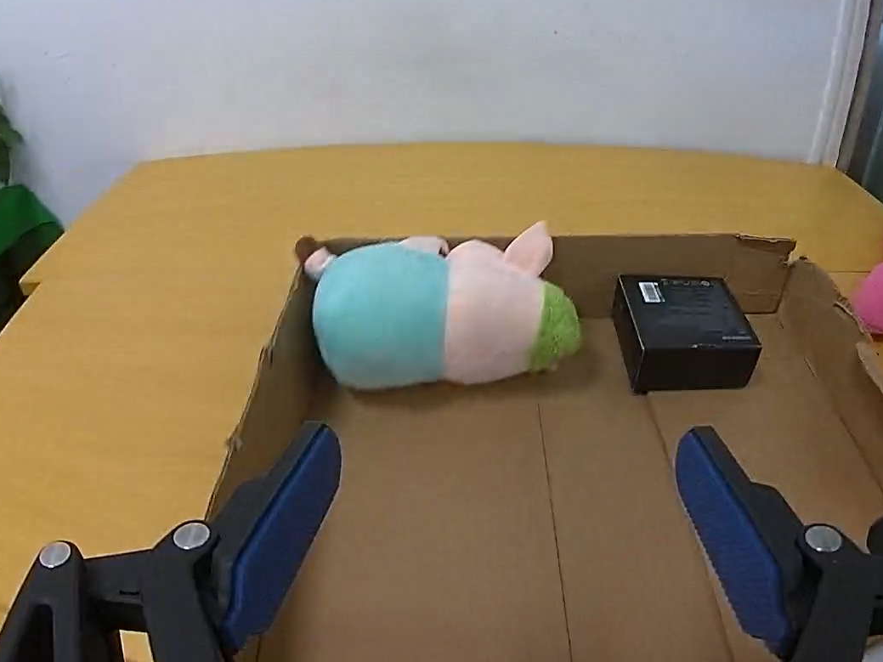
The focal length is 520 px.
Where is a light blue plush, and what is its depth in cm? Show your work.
Position in the image: (379, 308)
Opposite edges: (378, 389), (381, 243)
Span in the image = sqrt((381 - 378)^2 + (389 - 243)^2) = 146 px
Real span: about 9.9 cm
Depth = focal length * real span / span in the image = 520 * 9.9 / 146 = 35.3 cm
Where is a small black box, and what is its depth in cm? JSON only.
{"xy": [682, 331], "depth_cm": 37.8}
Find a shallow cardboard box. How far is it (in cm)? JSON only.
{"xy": [506, 568], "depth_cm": 26.7}
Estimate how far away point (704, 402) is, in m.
0.381
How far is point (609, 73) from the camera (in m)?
0.797
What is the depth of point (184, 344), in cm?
40.3
